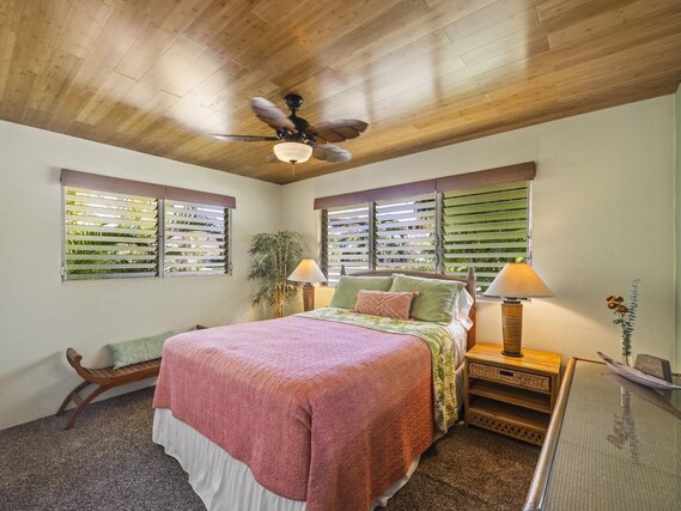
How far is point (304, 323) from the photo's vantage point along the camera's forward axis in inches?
109

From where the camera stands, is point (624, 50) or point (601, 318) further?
point (601, 318)

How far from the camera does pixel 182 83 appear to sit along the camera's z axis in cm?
212

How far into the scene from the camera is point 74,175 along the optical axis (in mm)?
3018

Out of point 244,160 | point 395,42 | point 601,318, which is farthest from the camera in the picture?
point 244,160

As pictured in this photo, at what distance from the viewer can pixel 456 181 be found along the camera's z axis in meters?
3.21

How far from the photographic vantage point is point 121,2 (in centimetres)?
148

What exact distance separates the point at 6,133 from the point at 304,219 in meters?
3.06

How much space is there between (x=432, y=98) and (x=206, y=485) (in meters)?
2.87

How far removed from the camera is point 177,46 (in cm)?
177

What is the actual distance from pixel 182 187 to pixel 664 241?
4541mm

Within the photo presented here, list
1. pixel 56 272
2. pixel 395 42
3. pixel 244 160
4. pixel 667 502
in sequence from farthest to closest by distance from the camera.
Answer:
pixel 244 160
pixel 56 272
pixel 395 42
pixel 667 502

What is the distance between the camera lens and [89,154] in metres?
3.14

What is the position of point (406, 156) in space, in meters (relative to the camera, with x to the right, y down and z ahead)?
(0.75, -1.13, 3.65)

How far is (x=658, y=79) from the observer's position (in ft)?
6.79

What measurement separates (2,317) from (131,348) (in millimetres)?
976

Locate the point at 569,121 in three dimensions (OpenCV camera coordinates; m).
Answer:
(1.89, -1.11, 2.64)

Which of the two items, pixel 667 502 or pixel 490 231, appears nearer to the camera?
pixel 667 502

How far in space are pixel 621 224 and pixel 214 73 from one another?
10.2ft

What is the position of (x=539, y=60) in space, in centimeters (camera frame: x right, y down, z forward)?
(117, -115, 188)

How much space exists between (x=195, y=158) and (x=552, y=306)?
12.9 feet

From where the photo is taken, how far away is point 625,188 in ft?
7.90

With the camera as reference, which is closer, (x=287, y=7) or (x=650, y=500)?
(x=650, y=500)
